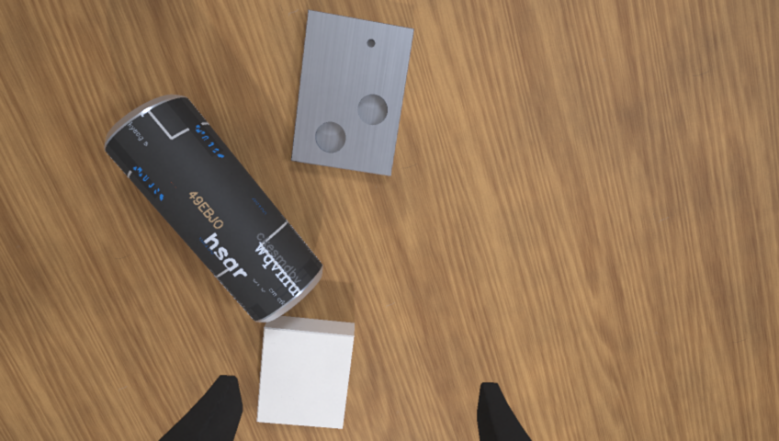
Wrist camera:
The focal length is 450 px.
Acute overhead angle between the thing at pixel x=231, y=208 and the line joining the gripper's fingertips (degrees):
53
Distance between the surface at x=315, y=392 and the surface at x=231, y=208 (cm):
14.0
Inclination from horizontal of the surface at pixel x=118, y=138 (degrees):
16
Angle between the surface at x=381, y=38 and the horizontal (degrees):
0
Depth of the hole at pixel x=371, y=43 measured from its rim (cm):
0.4
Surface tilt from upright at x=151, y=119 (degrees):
64
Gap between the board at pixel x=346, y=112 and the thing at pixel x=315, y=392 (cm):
10.6
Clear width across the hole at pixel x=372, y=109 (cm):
1.9
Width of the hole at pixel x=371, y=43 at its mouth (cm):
0.5
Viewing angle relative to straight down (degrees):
12
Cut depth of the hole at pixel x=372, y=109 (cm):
0.6
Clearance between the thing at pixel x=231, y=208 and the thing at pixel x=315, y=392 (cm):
1.1
